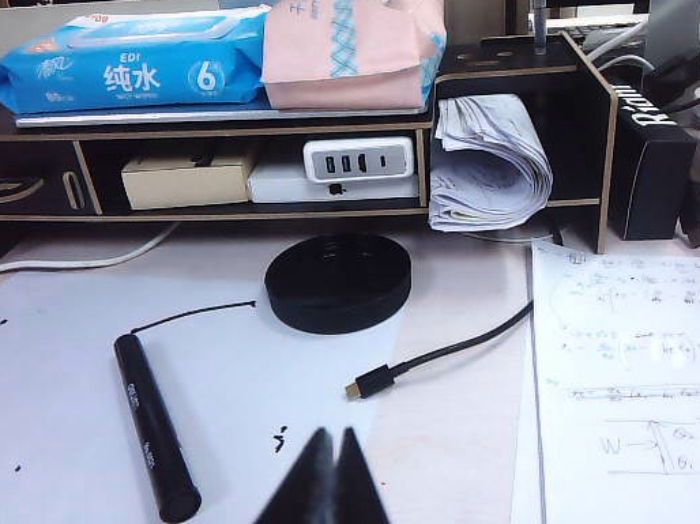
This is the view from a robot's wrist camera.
Is the target, the blue wet-wipe pack near [100, 61], left or right of where the fingers are? Going by the photo, left.
Which way to the written sheet near [681, 366] from the tool tip, left or right? Looks like right.
What's the approach distance from the fingertips to the pink tissue pack near [357, 40]? Still 334 mm.
How far in front of the tool tip does the blue wet-wipe pack near [100, 61] sit along the approach axis, ignoring sideways offset? The blue wet-wipe pack near [100, 61]: 341 mm.
Along the gripper's axis, how far is the written sheet near [681, 366] ahead of the jaws? Roughly 183 mm ahead of the tips.
